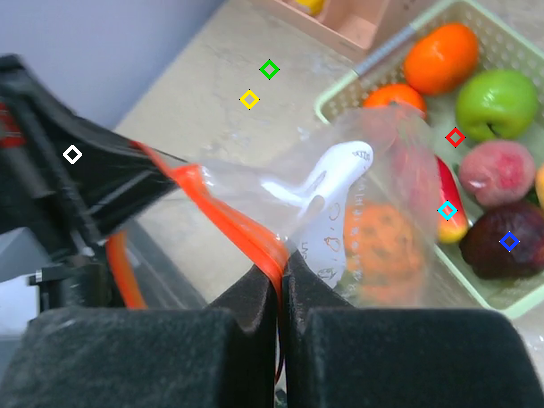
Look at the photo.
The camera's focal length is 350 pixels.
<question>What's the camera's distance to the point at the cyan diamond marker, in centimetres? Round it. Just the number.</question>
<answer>35</answer>
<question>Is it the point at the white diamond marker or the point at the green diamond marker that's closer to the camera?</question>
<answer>point at the white diamond marker</answer>
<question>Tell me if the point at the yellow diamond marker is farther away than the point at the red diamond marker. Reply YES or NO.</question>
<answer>YES</answer>
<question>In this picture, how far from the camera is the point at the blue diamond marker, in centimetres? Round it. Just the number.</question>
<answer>32</answer>
